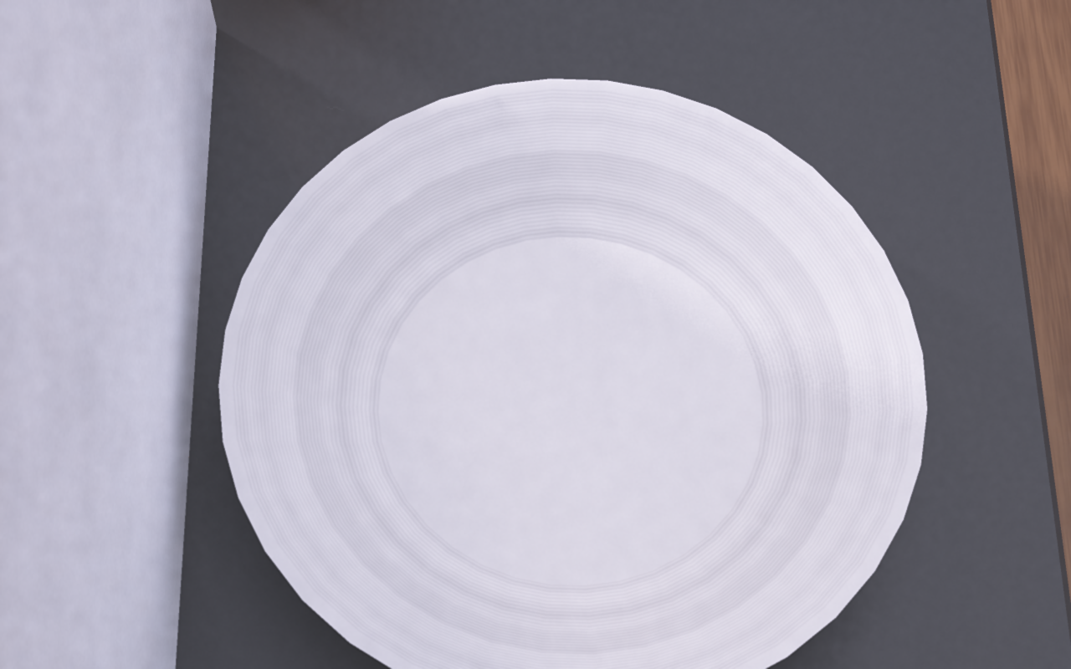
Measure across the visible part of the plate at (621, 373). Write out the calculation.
Physical size ≈ 16.4 cm
Endpoints: (220, 373), (924, 373)
Apparent size = 924 − 220 = 704 px
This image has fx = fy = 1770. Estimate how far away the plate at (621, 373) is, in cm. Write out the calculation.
Distance = focal length × physical size / apparent size = 1770 × 16.4 / 704 = 41.2 cm
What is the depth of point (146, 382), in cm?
37.3
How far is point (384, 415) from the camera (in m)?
0.43
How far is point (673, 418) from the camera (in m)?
0.43
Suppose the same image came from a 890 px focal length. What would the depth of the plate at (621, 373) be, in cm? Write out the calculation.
Distance = focal length × physical size / apparent size = 890 × 16.4 / 704 = 20.7 cm
